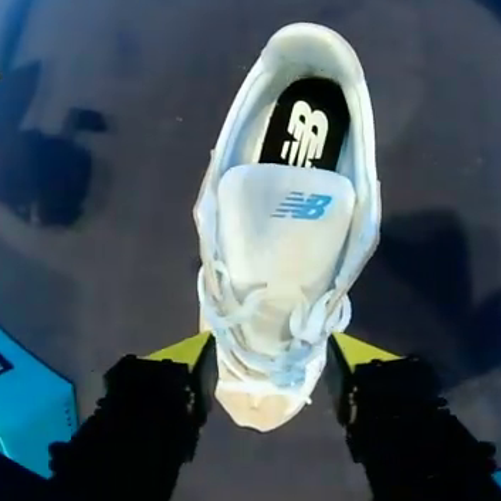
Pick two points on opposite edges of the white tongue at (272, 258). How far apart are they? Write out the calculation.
Real size: about 5.8 cm
Edge pixels: (222, 253), (335, 266)
Size in pixels = sqrt((335 - 222)^2 + (266 - 253)^2) = 114 px
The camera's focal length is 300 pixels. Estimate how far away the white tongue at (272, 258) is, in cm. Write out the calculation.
Distance from the camera = focal length * real size / size in pixels = 300 * 5.8 / 114 = 15.3 cm
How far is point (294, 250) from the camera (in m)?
0.150
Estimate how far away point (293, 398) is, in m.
0.176
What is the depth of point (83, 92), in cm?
27.4
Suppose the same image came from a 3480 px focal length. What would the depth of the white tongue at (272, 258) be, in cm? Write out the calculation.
Distance from the camera = focal length * real size / size in pixels = 3480 * 5.8 / 114 = 177.1 cm
